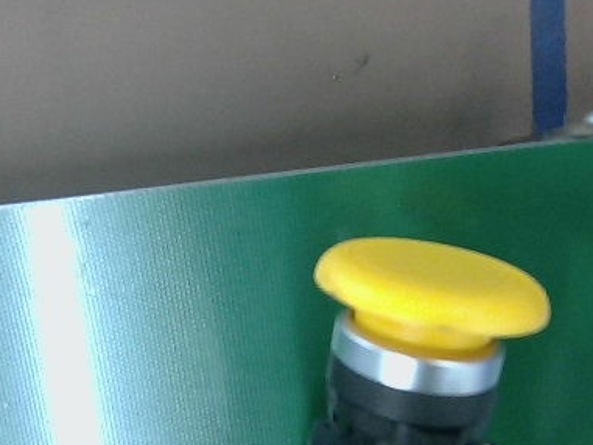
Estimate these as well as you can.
**How far does the yellow button extend at its longest?
(a) 0.006m (b) 0.011m (c) 0.022m (d) 0.043m**
(d) 0.043m

**From this vantage point, how far off is the yellow button?
(a) 0.228m (b) 0.129m**
(b) 0.129m

